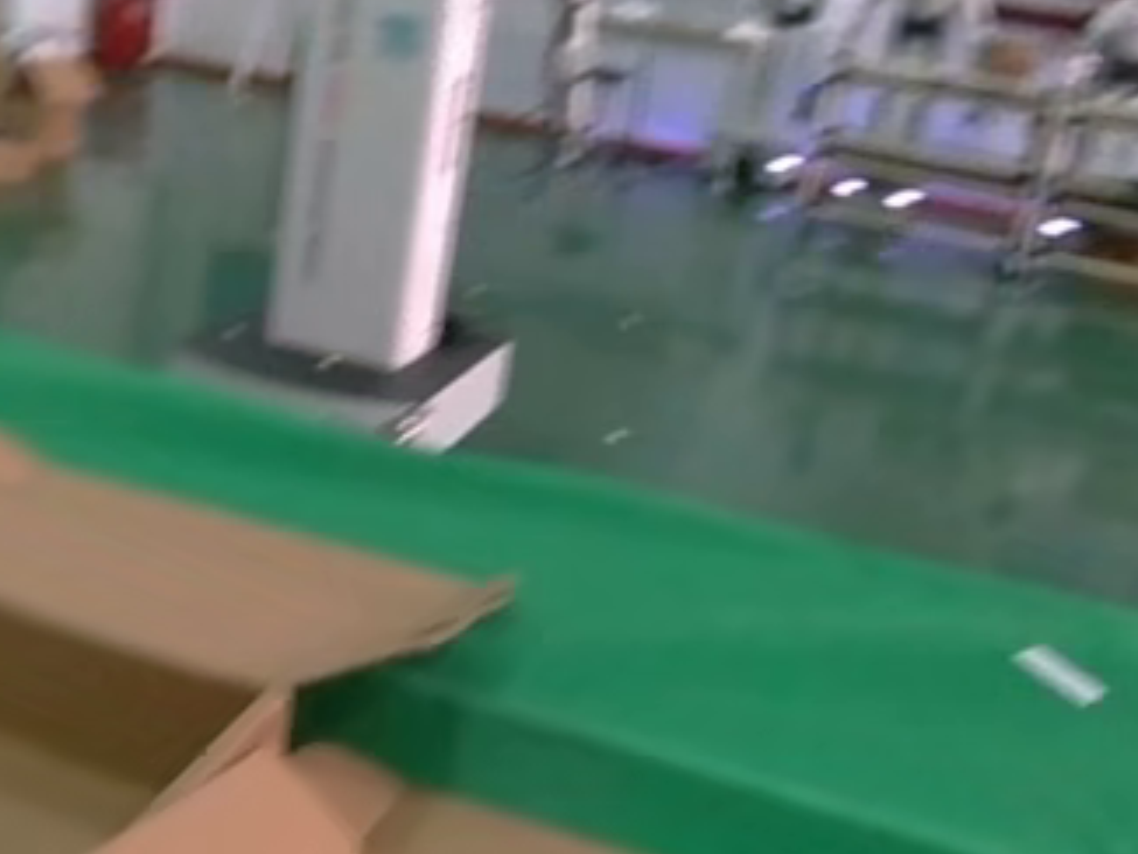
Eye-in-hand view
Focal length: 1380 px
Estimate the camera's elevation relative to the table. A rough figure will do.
281 mm
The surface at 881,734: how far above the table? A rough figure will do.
0 mm
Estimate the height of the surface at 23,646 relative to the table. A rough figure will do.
32 mm
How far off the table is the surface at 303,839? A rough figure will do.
18 mm
